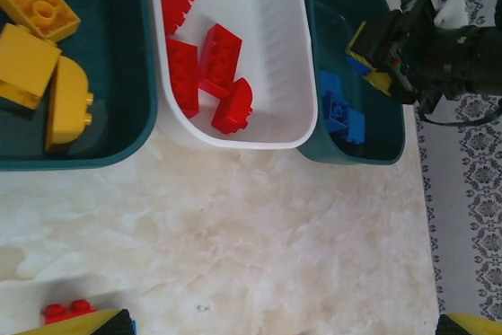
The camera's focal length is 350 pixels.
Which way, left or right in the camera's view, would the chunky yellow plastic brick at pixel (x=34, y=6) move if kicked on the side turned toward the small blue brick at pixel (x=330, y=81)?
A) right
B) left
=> B
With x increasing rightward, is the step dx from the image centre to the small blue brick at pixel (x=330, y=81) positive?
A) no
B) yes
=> B
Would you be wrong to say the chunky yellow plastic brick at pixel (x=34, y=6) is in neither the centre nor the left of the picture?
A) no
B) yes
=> B
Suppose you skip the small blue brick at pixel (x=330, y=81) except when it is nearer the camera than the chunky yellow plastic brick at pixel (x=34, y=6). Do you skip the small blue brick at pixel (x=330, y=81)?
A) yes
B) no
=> A
